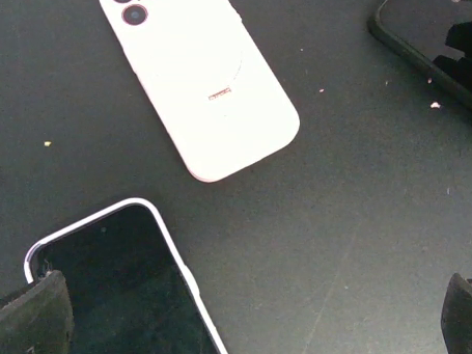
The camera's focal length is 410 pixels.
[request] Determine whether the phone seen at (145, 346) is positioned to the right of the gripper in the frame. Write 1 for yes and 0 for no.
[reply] 0
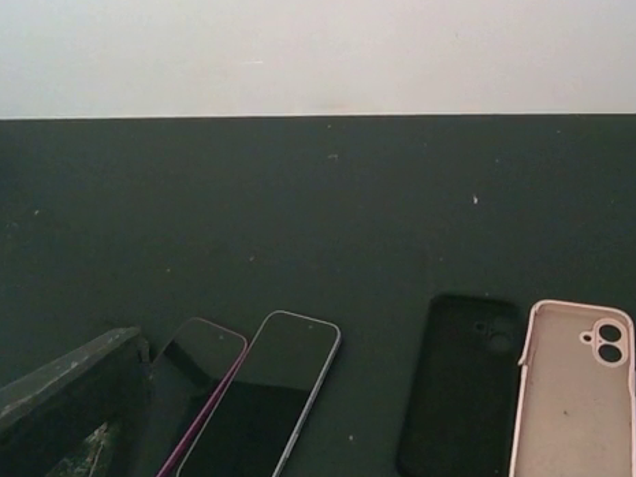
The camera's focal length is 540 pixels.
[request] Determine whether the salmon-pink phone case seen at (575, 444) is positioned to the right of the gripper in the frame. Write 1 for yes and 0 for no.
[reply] 1
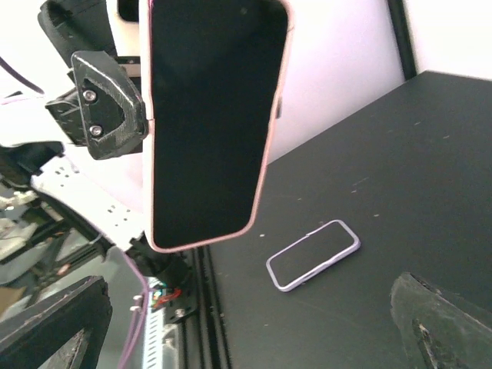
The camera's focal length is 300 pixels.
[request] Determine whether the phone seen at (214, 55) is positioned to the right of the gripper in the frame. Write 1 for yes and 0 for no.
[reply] 0
